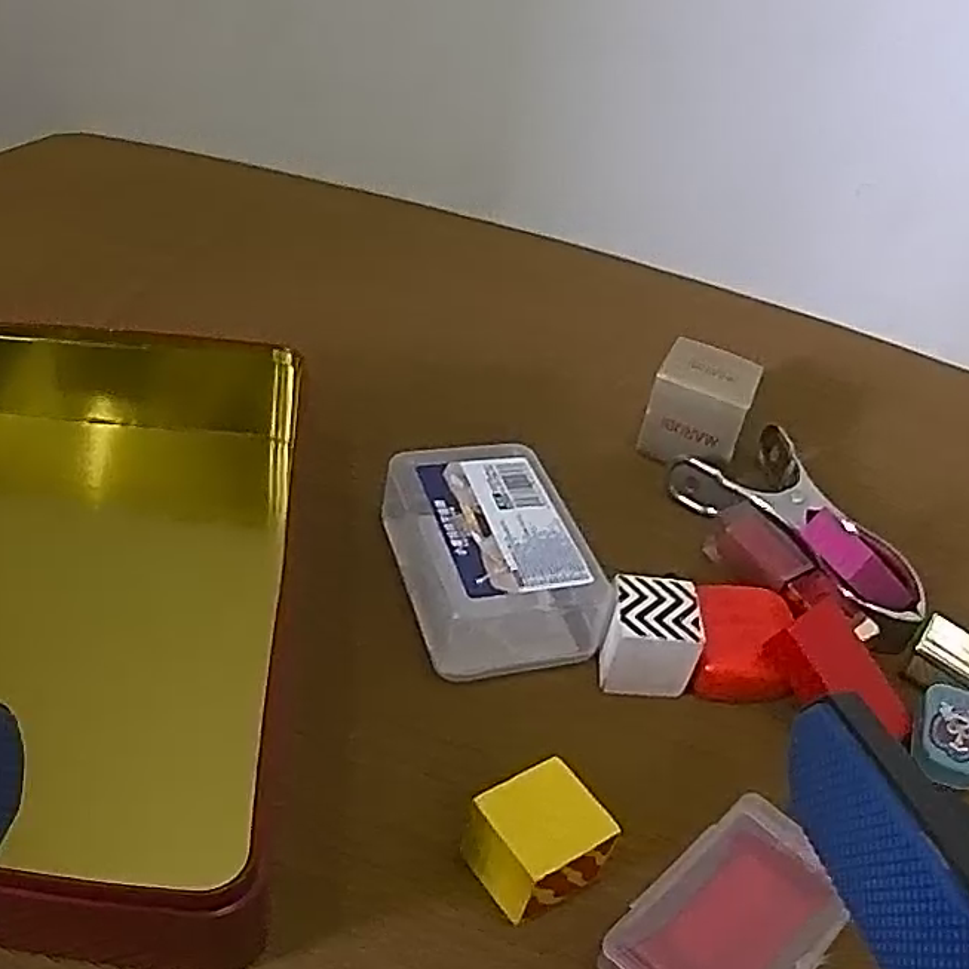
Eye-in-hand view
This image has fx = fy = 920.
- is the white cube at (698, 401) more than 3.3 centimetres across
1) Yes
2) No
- 1
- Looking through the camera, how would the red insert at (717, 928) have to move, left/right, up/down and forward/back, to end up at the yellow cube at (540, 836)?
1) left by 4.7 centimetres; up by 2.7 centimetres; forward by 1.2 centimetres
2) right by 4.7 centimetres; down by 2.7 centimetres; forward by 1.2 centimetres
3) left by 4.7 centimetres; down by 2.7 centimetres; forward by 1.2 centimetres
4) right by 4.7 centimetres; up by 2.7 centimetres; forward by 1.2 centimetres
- 1
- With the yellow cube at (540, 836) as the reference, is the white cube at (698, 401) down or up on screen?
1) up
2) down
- 1
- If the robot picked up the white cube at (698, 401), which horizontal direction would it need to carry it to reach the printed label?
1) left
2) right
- 1
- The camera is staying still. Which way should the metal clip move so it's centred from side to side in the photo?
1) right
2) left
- 2
